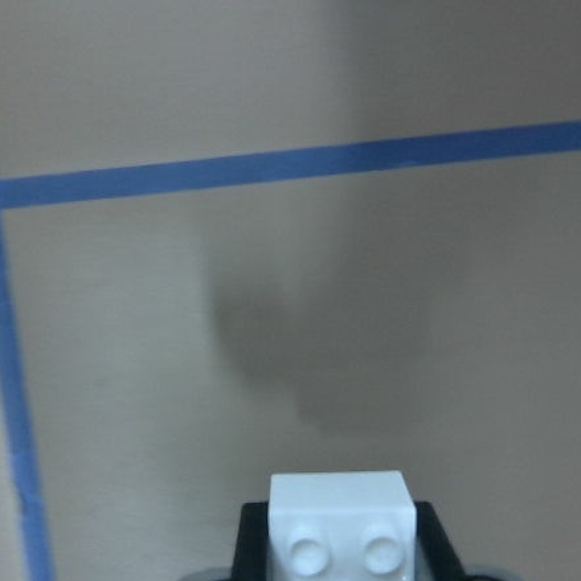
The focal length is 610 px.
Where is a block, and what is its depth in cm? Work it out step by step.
Position in the image: (342, 526)
Edge pixels: (270, 553), (413, 553)
Size in the image = 413 - 270 = 143 px
Physical size ≈ 3.1 cm
Distance from the camera = focal length · physical size / size in the image = 610 · 3.1 / 143 = 13.2 cm
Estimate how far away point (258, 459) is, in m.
0.228
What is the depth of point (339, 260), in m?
0.215
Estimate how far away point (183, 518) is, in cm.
23.2
